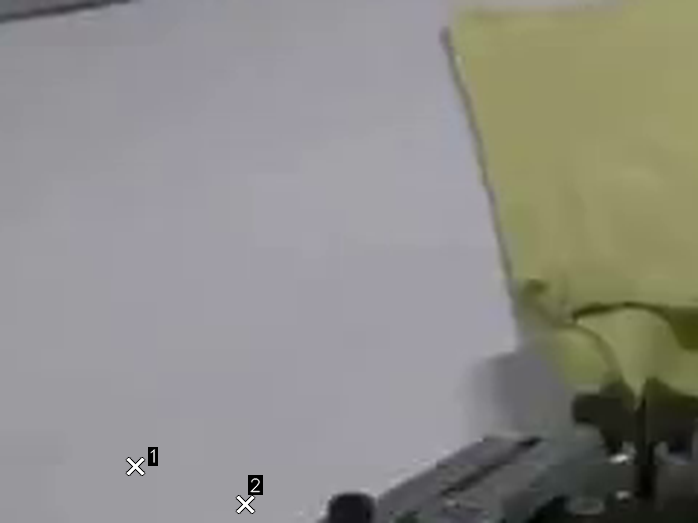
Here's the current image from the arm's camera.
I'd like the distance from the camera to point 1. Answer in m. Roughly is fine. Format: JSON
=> {"result_m": 0.27}
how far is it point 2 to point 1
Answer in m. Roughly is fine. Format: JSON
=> {"result_m": 0.04}
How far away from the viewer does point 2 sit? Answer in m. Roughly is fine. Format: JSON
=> {"result_m": 0.25}
